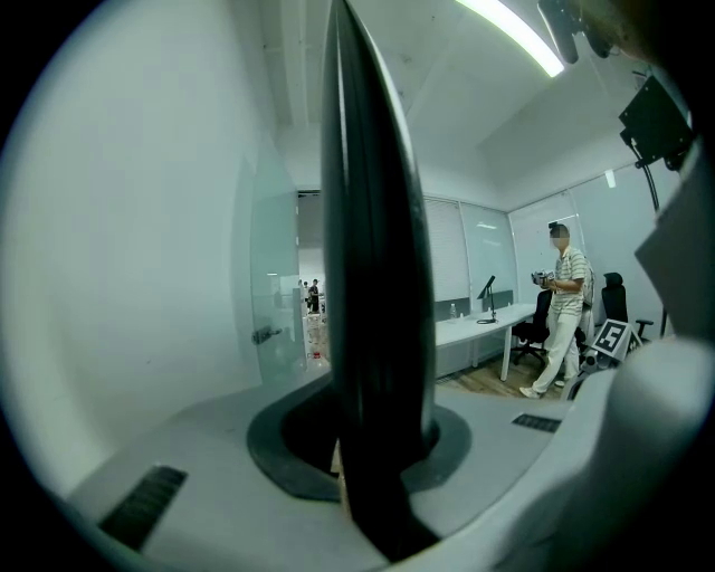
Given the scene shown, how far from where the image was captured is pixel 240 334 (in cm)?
63.7

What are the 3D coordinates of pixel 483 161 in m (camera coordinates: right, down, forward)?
(2.136, -2.090, 2.022)

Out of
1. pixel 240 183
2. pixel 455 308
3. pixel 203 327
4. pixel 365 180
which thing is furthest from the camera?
pixel 455 308

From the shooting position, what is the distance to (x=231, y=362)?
55.1cm

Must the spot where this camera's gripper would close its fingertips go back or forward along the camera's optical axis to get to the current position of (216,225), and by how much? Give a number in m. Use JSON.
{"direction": "forward", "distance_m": 0.428}

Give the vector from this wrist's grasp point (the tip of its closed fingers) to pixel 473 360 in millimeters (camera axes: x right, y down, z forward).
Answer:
(1516, 906, 1706)

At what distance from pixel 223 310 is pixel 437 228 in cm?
211.5

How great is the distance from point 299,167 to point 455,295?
2361 millimetres

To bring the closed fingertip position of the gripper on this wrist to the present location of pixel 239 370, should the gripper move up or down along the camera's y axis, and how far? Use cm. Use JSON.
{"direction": "down", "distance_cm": 30.0}

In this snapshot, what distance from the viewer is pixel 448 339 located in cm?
125.5

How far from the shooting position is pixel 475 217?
6.390 ft

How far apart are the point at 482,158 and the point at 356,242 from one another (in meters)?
3.607

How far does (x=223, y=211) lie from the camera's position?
0.577 metres

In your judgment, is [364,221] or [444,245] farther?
[444,245]

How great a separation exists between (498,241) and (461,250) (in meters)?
0.830

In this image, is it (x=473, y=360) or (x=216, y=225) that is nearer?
(x=216, y=225)

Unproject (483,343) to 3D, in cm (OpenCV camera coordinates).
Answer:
(169.3, 76.0, 185.4)

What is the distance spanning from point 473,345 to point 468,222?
5.269ft

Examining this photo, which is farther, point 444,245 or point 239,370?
point 444,245

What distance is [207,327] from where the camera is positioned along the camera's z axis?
1.525 feet

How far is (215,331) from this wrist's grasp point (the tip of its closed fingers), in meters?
0.657

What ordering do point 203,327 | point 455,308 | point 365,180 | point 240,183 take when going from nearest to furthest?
point 365,180 < point 203,327 < point 240,183 < point 455,308

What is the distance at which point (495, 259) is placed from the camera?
1.990 meters

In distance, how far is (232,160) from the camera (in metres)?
0.595

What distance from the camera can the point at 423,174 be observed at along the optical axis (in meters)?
1.821

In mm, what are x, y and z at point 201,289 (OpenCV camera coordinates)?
(-527, 13, 461)

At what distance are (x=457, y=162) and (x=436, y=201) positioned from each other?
0.924 metres
